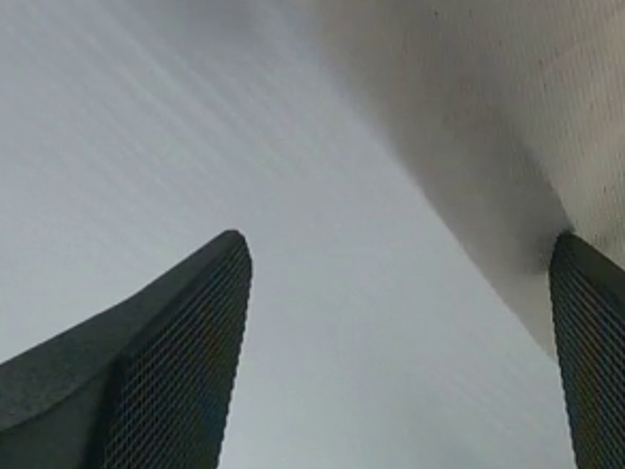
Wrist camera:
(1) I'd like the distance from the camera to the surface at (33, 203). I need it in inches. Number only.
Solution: 8.4
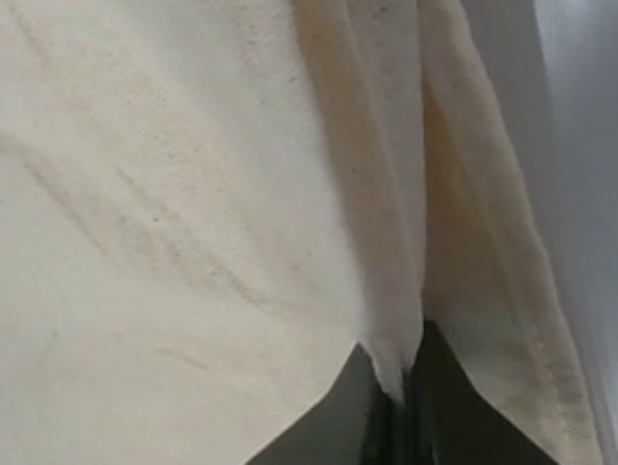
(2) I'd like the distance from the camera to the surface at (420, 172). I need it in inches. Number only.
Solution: 4.8
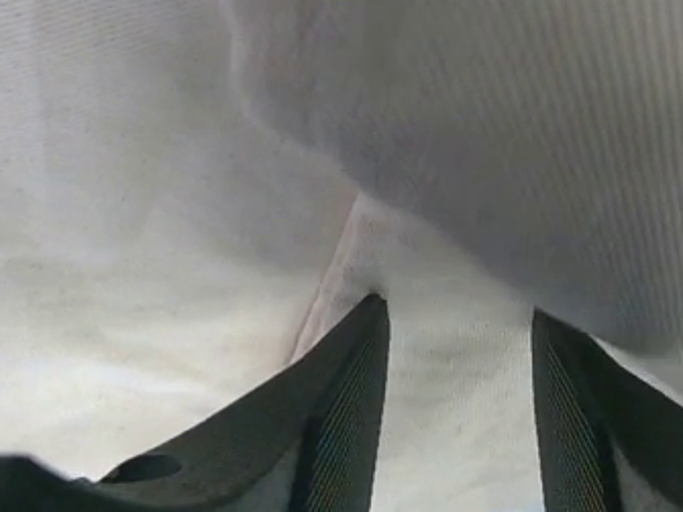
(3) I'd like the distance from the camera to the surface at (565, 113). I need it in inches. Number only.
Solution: 4.4
